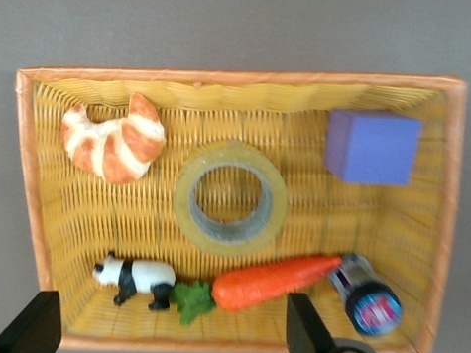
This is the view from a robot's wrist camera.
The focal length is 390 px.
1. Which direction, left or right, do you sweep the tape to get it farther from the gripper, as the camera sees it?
Right
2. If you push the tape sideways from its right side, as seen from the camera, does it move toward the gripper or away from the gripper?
Toward the gripper
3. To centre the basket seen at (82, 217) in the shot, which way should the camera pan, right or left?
Left
